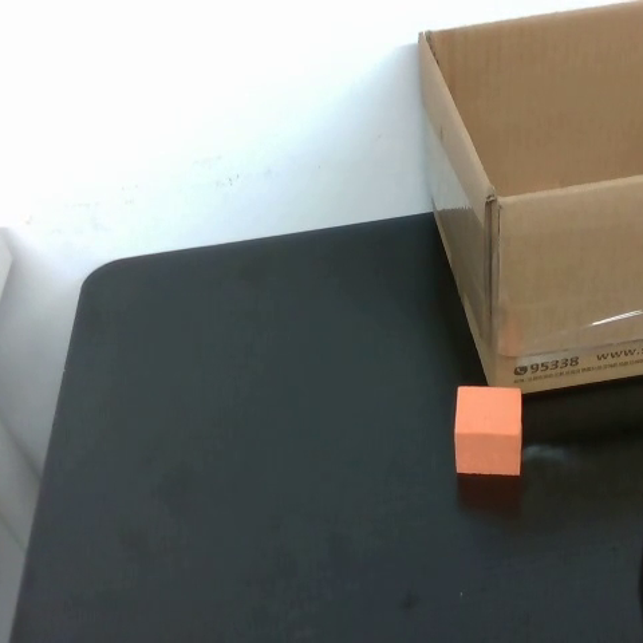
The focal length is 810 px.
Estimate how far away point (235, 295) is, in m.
0.617
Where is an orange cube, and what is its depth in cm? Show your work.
Pixel: (489, 429)
Endpoints: (488, 387), (488, 473)
Span in pixels = 473 − 387 = 86 px
True span ≈ 4.9 cm
Distance = focal length × true span / span in pixels = 810 × 4.9 / 86 = 46.2 cm
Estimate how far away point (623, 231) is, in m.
0.421
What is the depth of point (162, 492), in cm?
48.3
